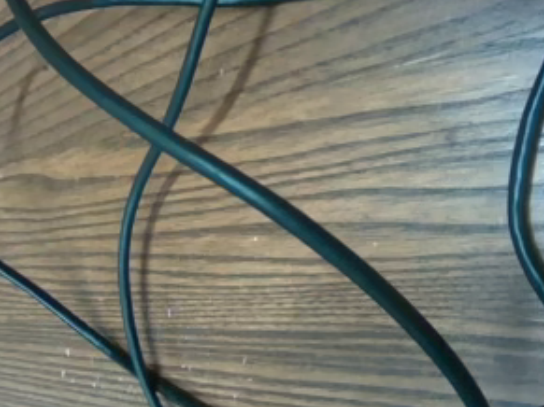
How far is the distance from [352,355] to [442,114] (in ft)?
0.24

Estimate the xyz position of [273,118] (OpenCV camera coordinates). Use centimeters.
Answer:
(0.0, -2.7, 19.2)

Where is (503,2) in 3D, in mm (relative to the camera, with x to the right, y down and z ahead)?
(57, -49, 153)

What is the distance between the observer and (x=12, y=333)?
277 millimetres

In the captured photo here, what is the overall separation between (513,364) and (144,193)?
0.14m

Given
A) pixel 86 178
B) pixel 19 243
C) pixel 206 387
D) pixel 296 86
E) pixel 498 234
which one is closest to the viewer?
pixel 498 234

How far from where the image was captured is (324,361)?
186 millimetres

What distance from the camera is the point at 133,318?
22.7 cm

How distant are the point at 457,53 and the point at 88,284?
0.542ft

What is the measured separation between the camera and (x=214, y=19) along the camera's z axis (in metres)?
0.20

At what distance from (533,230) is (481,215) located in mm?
13

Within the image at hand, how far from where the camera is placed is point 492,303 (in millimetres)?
158

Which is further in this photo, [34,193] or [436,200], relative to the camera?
[34,193]

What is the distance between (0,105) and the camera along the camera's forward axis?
27.2 cm

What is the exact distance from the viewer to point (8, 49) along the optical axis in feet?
0.88

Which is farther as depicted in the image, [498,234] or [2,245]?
[2,245]

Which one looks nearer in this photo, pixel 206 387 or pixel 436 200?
pixel 436 200

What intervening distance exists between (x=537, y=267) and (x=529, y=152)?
0.092 ft

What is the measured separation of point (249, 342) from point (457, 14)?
0.12 meters

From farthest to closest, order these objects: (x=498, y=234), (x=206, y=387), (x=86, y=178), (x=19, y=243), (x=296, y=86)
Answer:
1. (x=19, y=243)
2. (x=86, y=178)
3. (x=206, y=387)
4. (x=296, y=86)
5. (x=498, y=234)

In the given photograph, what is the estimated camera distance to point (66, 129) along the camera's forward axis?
9.74 inches

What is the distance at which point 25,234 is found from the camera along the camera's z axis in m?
0.27

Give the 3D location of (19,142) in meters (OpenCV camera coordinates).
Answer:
(-0.113, -0.027, 0.265)
